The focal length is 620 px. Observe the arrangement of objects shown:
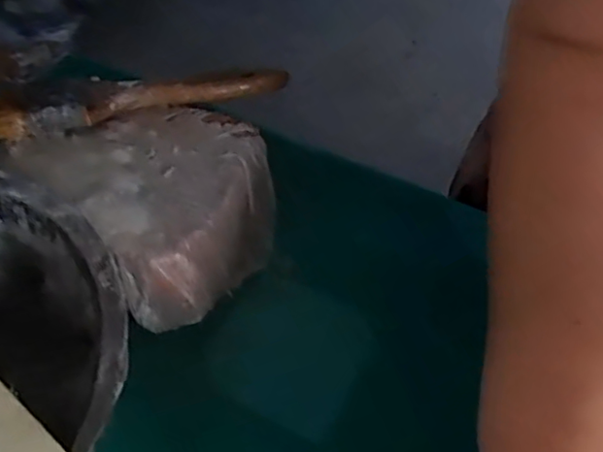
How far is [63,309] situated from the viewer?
0.312m

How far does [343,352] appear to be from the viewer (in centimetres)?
33.1

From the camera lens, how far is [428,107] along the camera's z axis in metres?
1.613

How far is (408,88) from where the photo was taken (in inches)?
67.49

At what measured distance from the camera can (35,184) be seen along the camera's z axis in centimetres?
30.4

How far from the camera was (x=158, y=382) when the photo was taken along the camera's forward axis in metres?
0.308

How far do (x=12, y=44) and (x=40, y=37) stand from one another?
0.239ft

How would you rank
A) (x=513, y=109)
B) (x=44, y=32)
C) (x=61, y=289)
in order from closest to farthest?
(x=513, y=109) < (x=61, y=289) < (x=44, y=32)

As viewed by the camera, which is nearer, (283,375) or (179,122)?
(283,375)

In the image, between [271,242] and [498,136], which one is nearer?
[498,136]

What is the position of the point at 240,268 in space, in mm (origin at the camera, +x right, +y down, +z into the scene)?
(-34, 24, 351)

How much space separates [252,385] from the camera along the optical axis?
0.318 meters

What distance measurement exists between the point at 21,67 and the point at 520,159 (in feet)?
4.982

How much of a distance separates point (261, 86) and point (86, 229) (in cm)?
14.8

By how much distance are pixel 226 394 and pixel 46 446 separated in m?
0.111

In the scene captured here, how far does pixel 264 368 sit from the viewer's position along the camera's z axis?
323mm

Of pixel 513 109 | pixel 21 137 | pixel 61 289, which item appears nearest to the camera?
pixel 513 109

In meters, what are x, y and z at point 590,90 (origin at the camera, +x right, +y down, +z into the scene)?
(0.118, -0.055, 0.254)

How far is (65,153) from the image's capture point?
0.344m

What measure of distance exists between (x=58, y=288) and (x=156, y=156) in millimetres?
87

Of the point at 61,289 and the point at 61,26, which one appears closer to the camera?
the point at 61,289

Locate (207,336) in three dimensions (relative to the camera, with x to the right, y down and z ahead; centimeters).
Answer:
(-5.0, 5.8, 32.9)

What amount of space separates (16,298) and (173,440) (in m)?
0.113
